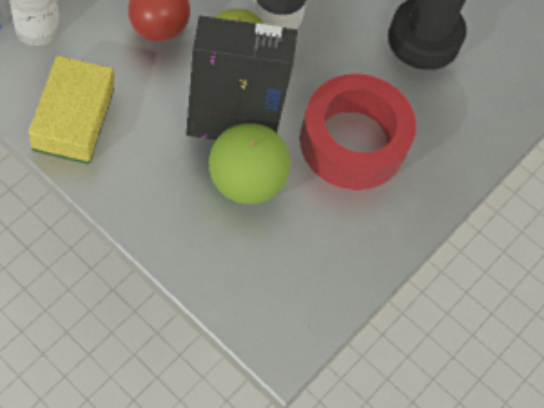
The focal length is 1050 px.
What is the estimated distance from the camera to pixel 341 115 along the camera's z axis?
3.830 feet

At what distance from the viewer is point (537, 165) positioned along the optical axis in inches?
86.24

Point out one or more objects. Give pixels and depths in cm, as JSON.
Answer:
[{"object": "box", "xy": [238, 75], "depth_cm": 101.4}, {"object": "bottle", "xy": [33, 4], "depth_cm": 109.6}]

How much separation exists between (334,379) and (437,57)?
2.999ft

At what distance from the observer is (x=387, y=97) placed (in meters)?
1.127

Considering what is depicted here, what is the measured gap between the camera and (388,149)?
1100 millimetres

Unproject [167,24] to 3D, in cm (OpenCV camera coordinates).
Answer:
(-11.4, -19.7, 113.6)

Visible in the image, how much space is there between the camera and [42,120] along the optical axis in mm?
1078

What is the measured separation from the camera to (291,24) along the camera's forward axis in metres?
1.190

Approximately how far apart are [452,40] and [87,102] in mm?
409

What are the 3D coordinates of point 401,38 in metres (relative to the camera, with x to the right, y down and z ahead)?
(0.143, -0.184, 1.179)

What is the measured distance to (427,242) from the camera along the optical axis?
1.113 metres

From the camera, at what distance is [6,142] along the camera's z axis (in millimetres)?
1114
